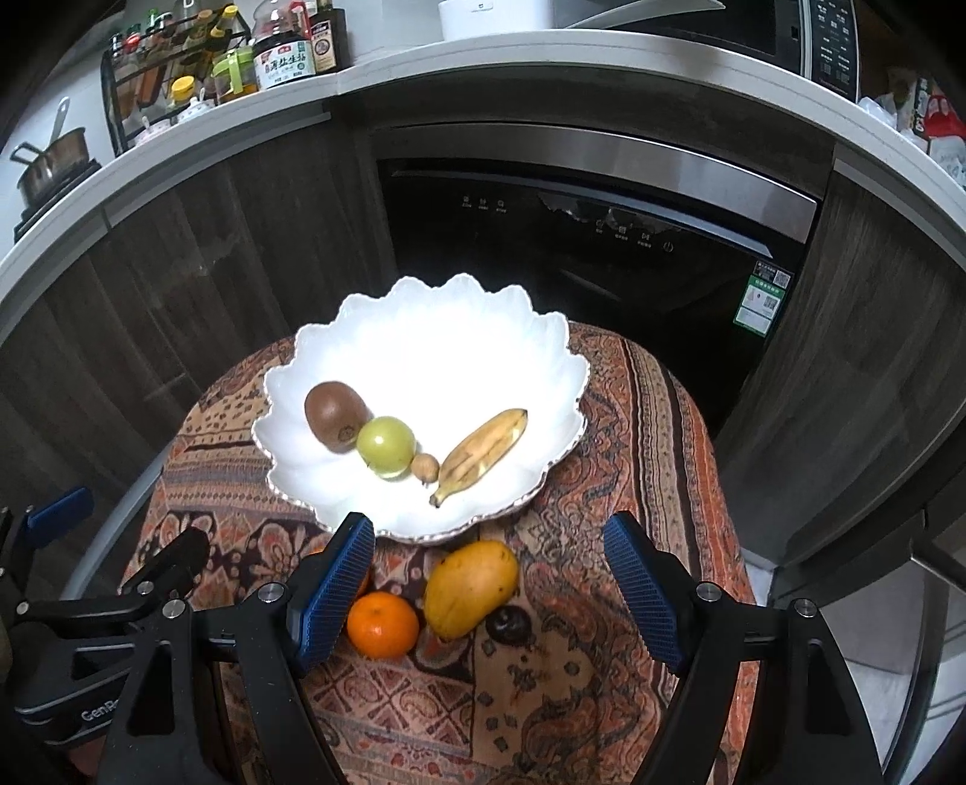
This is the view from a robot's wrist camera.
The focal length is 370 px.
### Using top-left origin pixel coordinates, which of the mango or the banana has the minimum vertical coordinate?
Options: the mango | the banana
the banana

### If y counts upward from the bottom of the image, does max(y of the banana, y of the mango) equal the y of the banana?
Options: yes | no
yes

